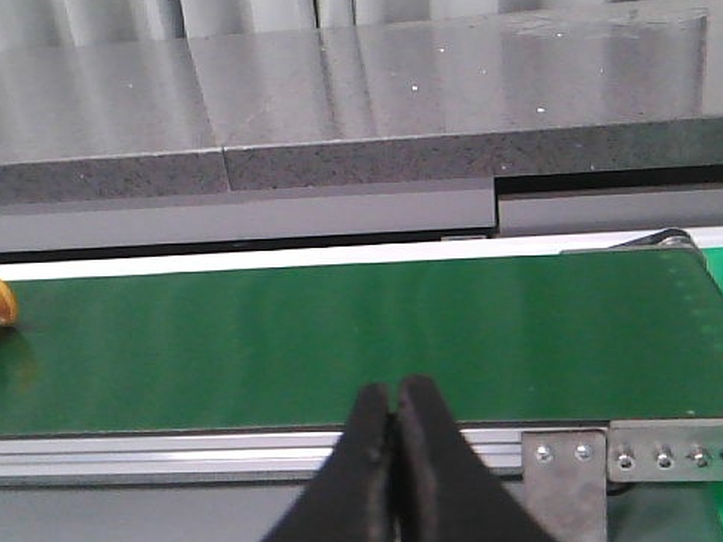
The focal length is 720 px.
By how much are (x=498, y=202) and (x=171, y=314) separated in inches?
11.82

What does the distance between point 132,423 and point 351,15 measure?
876 mm

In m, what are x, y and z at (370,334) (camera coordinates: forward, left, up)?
(0.379, -0.005, -0.033)

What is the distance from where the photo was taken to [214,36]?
1122 mm

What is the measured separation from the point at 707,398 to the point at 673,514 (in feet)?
0.240

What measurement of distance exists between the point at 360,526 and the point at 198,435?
27.0 cm

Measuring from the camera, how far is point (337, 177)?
1.971ft

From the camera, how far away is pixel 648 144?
1.794 feet

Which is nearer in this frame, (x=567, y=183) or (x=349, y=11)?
(x=567, y=183)

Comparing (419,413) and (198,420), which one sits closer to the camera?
(419,413)

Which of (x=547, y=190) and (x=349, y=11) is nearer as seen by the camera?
(x=547, y=190)

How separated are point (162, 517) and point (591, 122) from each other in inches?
15.99

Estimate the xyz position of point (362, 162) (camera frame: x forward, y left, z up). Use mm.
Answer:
(592, -1, 89)

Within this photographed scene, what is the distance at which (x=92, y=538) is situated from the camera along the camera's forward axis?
0.386 meters

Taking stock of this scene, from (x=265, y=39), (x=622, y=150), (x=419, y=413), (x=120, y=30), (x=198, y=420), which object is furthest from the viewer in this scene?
(x=120, y=30)

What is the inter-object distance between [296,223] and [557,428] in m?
0.379

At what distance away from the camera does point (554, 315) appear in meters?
0.369

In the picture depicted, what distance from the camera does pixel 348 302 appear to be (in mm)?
410

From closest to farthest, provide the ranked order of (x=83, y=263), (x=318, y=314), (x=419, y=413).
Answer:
(x=419, y=413) → (x=318, y=314) → (x=83, y=263)

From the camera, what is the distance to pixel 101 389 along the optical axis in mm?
369

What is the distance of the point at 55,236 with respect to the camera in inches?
26.19

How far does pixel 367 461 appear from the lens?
0.291 feet

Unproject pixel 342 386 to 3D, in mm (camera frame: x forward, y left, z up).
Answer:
(343, 9, -54)
